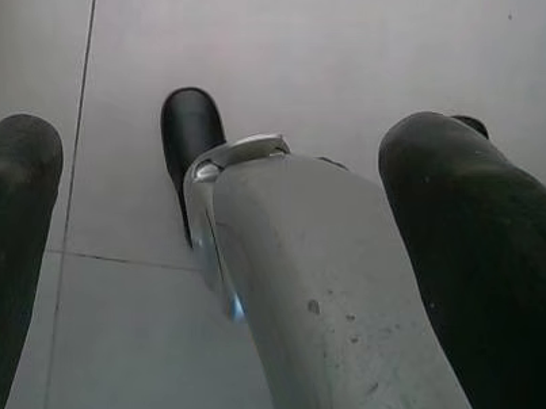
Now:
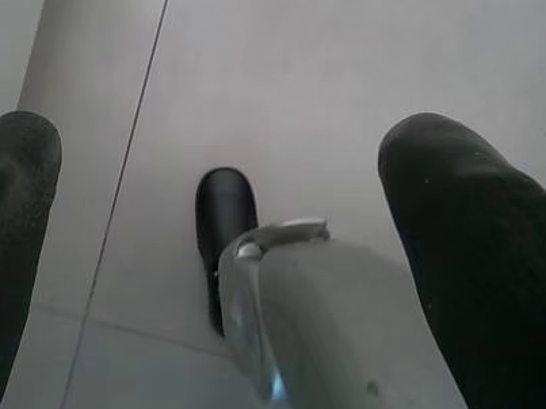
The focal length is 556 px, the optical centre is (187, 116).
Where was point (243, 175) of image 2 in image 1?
[206, 93]
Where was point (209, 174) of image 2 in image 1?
[171, 95]
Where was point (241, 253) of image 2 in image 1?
[199, 175]
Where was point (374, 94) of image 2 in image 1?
out of view
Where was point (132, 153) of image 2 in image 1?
[89, 83]
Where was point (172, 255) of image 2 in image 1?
[143, 181]
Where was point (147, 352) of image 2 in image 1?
[129, 277]
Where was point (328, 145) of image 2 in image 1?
[290, 53]
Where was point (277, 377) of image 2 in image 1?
[231, 294]
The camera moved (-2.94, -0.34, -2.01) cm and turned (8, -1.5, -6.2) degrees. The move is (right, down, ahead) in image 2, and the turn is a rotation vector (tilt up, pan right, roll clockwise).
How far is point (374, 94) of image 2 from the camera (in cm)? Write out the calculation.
Same point in image 1: out of view, so can't triangulate
Estimated depth ~ 64.1 cm
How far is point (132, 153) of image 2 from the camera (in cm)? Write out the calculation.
Same point in image 1: (89, 83)
Lens distortion: small
Corrected for the turn = (89, 83) rotated by (-8, 1.5, 6.2) degrees = (104, 151)
Parallax in x = 104 - 132 = -28 px
Pixels from centre = 104 - 187 = -83 px
Depth = (focal length * move right - pixels from centre * move ahead) / parallax = (556 * (-2.94) - (-83) * (-2.01)) / (-28) = (-1634.64 - 166.83) / (-28) = -1801.47 / (-28) = 64.3 cm
